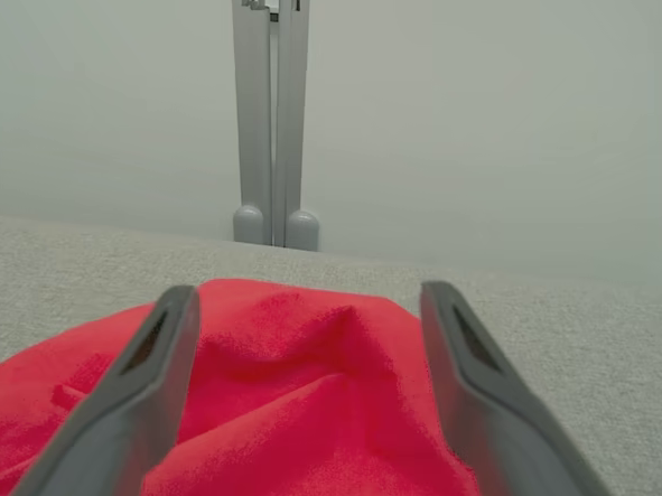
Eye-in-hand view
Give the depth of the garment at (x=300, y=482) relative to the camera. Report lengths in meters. 0.214 m.
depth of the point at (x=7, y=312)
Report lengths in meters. 0.289 m.
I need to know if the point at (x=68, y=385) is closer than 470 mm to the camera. Yes.
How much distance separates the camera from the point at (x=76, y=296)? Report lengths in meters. 0.306 m.
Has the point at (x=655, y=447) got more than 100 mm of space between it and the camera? Yes.
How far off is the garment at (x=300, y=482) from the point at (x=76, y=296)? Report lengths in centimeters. 17.5 cm.
